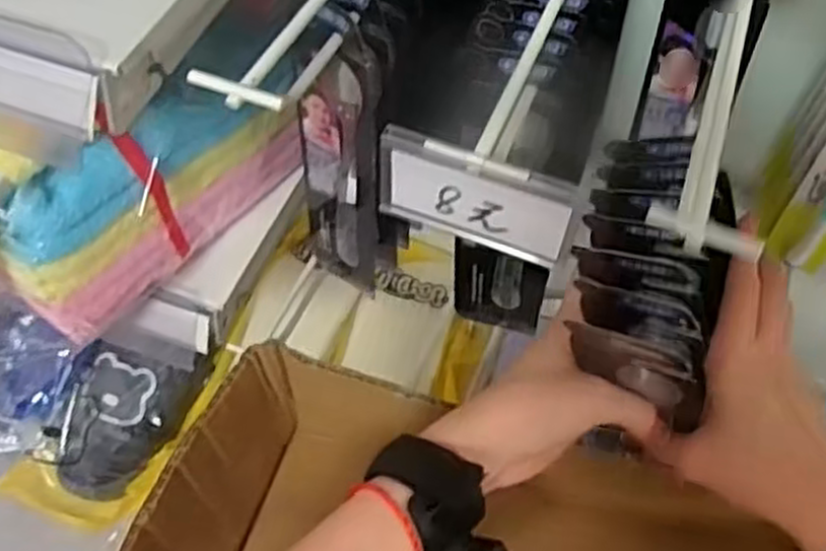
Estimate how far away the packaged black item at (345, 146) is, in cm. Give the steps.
Edge pixels: (350, 32), (346, 280)
Physical span ~ 14.7 cm
Apparent span = sqrt((350 - 346)**2 + (280 - 32)**2) = 248 px
Focal length ~ 790 px
Depth = focal length * physical span / apparent span = 790 * 14.7 / 248 = 46.8 cm
